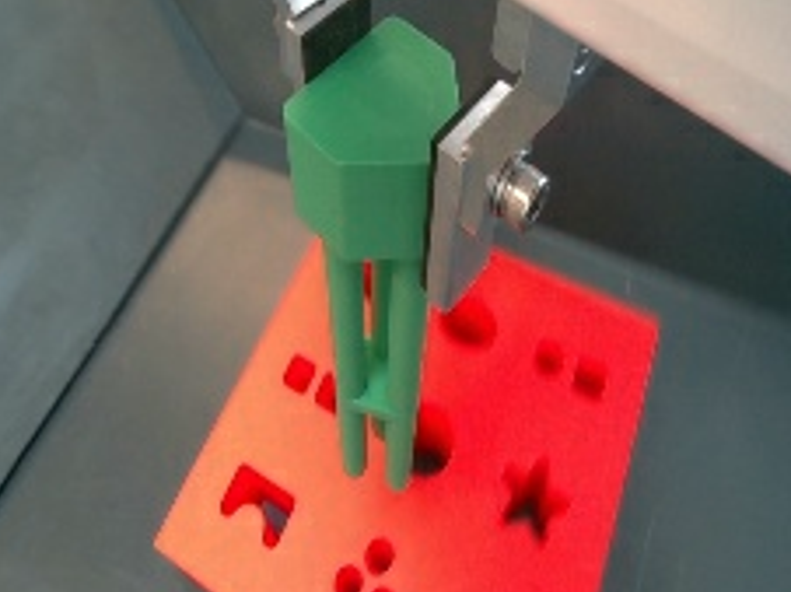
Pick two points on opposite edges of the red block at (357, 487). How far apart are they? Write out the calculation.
Physical span ≈ 23.3 cm
Endpoints: (204, 452), (606, 546)
Apparent span = √((606 - 204)² + (546 - 452)²) = 413 px
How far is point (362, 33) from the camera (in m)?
0.145
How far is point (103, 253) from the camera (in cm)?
44.7
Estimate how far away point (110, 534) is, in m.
0.371
